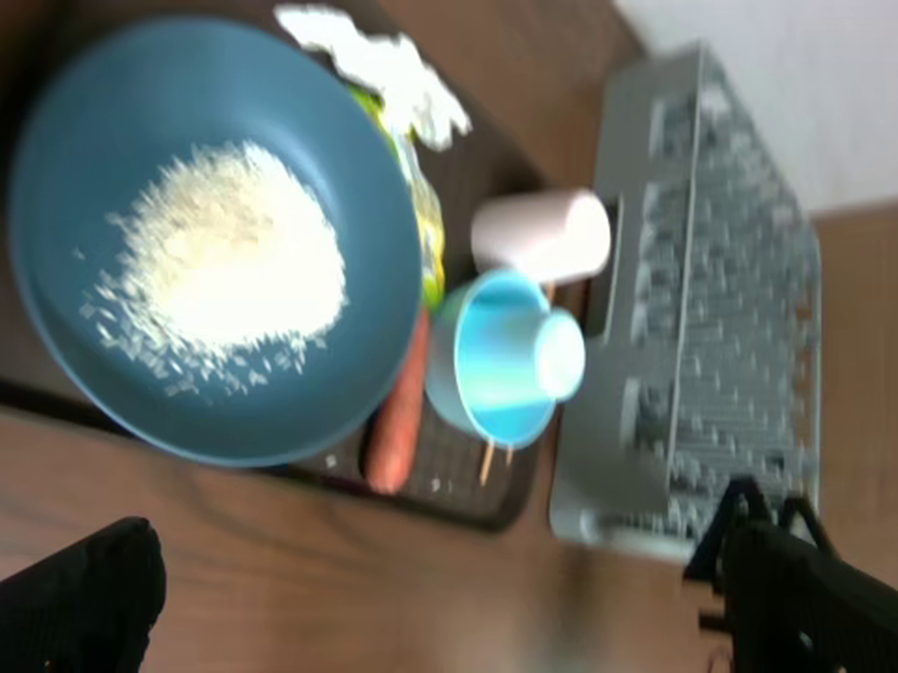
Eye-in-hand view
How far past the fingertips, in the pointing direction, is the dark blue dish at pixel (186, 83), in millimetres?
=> 249 millimetres.
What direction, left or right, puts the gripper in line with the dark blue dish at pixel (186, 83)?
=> Left.
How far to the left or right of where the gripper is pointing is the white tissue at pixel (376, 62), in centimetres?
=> Left by 4.0 centimetres.
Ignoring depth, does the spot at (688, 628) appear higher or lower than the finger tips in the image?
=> Lower.
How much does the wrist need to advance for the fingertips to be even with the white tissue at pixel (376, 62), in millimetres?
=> 333 millimetres.
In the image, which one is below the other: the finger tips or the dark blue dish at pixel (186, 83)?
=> The finger tips.
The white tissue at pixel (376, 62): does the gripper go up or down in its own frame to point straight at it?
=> Up.
